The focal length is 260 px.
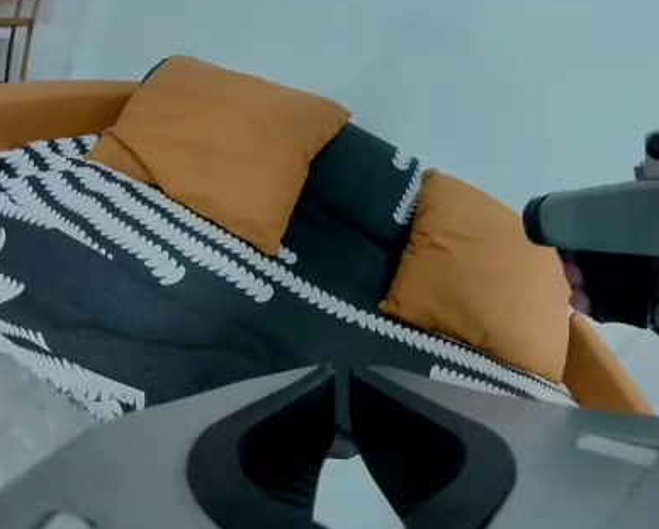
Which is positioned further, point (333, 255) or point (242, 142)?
point (333, 255)

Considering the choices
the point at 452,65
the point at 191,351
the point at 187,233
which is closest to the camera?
the point at 191,351

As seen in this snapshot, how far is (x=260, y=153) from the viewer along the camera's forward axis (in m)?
0.45

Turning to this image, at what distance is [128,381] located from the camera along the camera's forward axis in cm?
21.6

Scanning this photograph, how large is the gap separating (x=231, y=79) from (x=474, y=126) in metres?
0.66

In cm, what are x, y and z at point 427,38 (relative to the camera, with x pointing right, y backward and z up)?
(25.9, -50.9, 61.0)

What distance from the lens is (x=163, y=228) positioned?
0.40 m

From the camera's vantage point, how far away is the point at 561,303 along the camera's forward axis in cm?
51.5

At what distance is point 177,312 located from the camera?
304 millimetres

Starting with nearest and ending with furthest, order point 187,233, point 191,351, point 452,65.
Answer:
point 191,351 → point 187,233 → point 452,65

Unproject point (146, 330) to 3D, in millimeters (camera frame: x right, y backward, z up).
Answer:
(-214, -265, -81)

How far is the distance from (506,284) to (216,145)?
679mm

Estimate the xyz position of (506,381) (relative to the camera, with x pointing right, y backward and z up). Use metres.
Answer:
(0.358, -0.435, -0.248)

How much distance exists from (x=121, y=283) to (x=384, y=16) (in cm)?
83.6

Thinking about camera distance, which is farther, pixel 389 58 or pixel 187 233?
pixel 389 58

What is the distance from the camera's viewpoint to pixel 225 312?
33.7 centimetres

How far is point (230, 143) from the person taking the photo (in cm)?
44.5

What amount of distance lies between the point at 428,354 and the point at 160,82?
82.7cm

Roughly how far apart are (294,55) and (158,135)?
0.44 metres

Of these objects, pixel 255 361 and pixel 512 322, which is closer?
pixel 255 361

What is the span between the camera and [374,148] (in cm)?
62.5

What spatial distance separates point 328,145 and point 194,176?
0.34 m

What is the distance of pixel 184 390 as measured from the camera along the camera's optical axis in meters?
0.24
